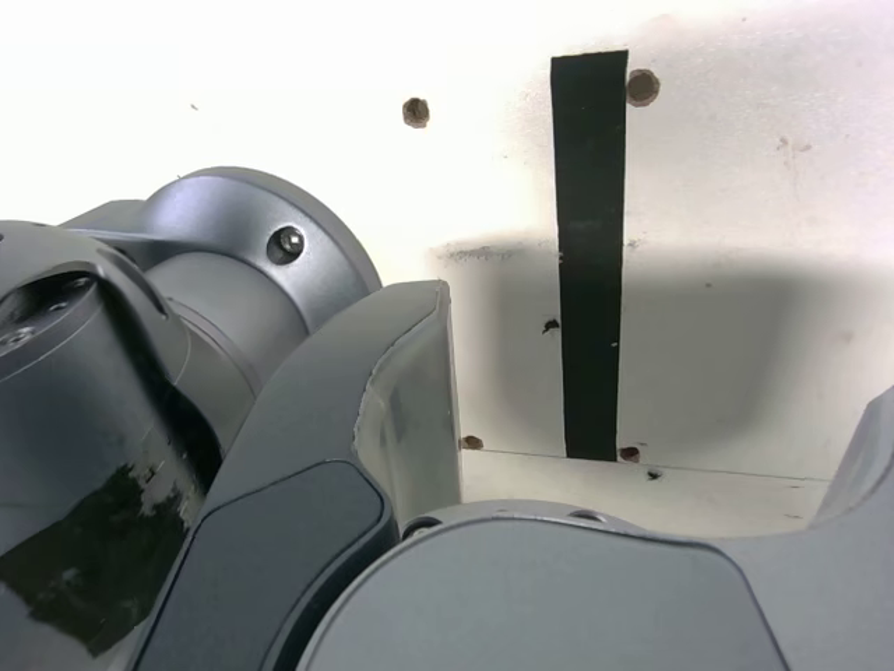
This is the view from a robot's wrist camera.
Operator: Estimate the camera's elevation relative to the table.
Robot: It's 0.167 metres up.
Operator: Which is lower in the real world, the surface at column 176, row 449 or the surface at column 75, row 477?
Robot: The surface at column 176, row 449 is lower.
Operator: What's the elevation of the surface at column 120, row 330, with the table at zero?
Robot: It's 0.082 metres up.
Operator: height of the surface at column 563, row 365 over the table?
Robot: It's 0.000 metres up.
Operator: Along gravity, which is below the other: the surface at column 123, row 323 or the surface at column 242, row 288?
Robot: The surface at column 242, row 288 is lower.
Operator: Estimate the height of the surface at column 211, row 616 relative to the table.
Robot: Its height is 0.143 metres.
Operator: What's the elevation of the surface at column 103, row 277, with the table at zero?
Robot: It's 0.079 metres up.
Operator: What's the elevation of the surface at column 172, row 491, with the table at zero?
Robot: Its height is 0.094 metres.
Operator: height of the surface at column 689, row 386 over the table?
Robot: Its height is 0.000 metres.
